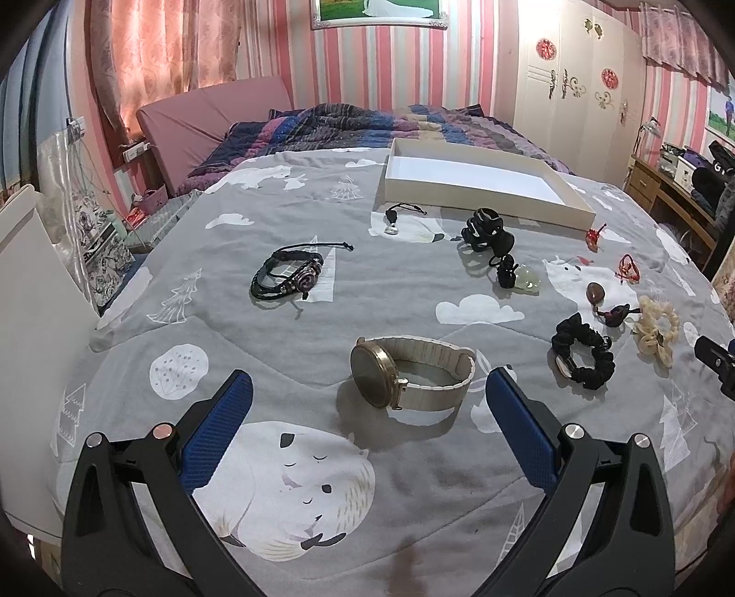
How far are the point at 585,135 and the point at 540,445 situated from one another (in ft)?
10.253

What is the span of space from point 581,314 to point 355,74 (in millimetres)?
3087

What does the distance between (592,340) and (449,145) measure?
0.463 metres

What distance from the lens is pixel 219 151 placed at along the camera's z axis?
1400 mm

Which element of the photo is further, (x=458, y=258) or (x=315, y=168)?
(x=315, y=168)

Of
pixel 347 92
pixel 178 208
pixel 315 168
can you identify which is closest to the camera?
pixel 315 168

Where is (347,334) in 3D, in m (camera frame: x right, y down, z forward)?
(-0.015, 0.032, 0.218)

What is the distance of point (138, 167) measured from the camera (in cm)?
103.4

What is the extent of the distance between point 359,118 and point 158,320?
1.839 metres

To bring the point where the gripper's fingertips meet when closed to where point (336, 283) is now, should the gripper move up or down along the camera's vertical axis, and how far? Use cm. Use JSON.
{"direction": "up", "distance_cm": 4.3}

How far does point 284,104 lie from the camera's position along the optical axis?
239.0cm

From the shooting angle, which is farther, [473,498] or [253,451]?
[253,451]

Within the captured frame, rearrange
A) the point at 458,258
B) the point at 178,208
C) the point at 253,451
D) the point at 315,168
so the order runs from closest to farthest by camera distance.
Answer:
the point at 253,451
the point at 458,258
the point at 315,168
the point at 178,208

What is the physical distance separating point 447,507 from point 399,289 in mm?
181

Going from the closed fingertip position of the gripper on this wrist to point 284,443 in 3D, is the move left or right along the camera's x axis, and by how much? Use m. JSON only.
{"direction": "left", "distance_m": 0.052}

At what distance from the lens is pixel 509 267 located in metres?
0.248

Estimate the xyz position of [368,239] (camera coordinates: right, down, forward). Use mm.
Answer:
(1, -58, 309)

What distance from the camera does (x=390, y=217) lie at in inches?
13.24

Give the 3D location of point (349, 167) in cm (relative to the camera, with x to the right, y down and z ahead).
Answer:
(-3.1, -22.4, 47.3)

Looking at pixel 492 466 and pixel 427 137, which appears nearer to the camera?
pixel 492 466

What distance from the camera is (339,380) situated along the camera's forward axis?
19.0 cm

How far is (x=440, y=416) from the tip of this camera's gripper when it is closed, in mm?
75

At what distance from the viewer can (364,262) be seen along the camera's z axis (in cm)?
28.1

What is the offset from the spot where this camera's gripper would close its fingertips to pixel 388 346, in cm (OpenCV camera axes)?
(1.5, 0.2, 6.5)

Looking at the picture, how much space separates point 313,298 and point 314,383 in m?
0.083

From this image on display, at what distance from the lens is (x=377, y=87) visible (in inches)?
93.70

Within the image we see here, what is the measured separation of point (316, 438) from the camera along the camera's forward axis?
159mm
